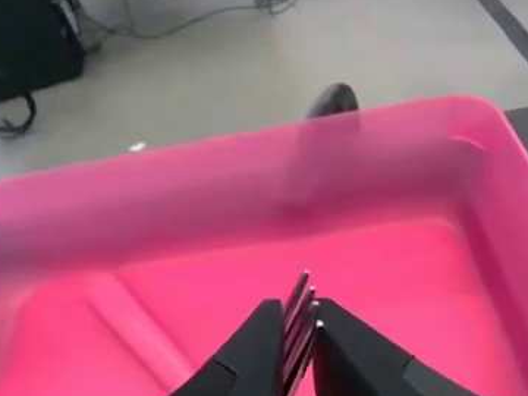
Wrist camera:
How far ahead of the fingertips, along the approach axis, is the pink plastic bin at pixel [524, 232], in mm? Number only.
62
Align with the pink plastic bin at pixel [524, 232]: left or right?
right
